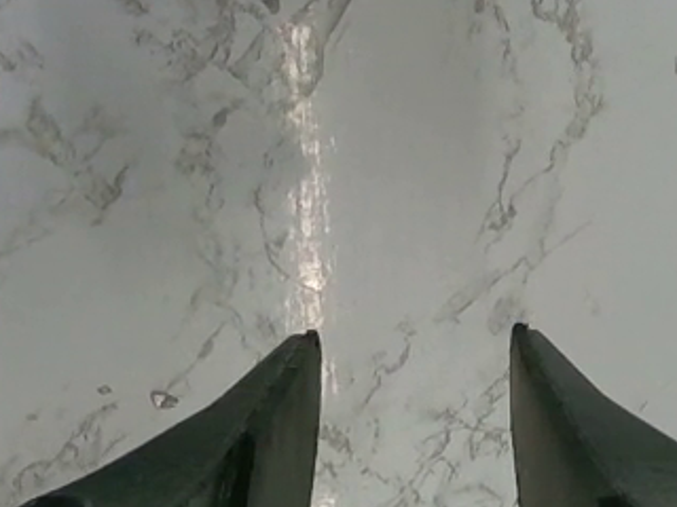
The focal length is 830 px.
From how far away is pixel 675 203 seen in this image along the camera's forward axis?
23.9cm

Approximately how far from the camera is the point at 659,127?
0.747ft

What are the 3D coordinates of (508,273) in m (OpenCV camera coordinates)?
(0.048, 0.006, 0.228)

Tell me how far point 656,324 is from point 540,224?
0.060 metres

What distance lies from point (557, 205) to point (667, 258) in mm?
47

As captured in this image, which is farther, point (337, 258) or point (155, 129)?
point (337, 258)

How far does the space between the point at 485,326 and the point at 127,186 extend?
0.104 meters

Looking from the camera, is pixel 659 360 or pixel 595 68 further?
pixel 659 360

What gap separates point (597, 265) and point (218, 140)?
0.116 meters

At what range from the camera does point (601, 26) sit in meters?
0.211

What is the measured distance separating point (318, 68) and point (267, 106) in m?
0.015

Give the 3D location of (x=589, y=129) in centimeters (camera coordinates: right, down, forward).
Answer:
(6.8, -3.4, 22.0)

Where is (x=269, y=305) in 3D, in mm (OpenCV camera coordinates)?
(-16, 13, 207)

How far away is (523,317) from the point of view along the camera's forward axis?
23.5cm

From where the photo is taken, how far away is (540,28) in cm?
20.5

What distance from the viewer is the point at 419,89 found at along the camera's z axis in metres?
0.200

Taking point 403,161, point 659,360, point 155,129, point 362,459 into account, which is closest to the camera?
point 155,129

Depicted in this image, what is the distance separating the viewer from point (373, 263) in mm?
213

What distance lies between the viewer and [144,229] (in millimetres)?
191

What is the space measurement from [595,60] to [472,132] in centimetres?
4.0

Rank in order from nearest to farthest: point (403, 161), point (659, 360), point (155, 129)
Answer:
point (155, 129), point (403, 161), point (659, 360)

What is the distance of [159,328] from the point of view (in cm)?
20.0

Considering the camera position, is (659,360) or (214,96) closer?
(214,96)
